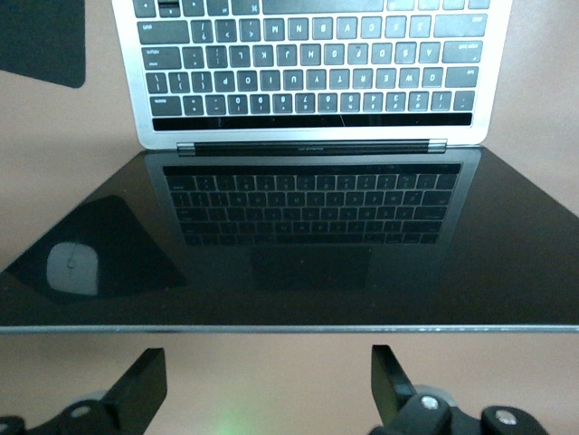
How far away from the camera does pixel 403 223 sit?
0.668 feet

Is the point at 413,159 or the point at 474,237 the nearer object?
the point at 474,237

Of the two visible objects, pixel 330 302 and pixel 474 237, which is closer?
pixel 330 302

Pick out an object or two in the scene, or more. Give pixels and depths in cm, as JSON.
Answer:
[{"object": "laptop", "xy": [298, 235], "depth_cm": 19.6}]

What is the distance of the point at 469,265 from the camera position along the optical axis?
0.168m

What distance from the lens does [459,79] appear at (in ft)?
0.925

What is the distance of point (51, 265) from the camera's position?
174 mm

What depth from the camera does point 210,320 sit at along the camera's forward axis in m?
0.141

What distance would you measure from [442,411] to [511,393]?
422 millimetres

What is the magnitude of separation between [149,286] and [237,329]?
0.050 meters

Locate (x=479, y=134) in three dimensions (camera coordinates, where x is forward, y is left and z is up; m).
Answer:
(0.299, -0.160, 0.074)

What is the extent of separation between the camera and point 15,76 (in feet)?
0.967

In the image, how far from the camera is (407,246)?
0.183 meters

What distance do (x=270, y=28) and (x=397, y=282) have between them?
218 millimetres

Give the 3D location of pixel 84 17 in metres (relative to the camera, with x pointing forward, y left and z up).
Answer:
(0.276, 0.165, 0.162)

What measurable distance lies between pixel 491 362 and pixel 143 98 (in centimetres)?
45.9

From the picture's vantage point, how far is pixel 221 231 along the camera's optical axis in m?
0.201

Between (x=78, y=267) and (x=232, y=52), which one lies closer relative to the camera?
(x=78, y=267)
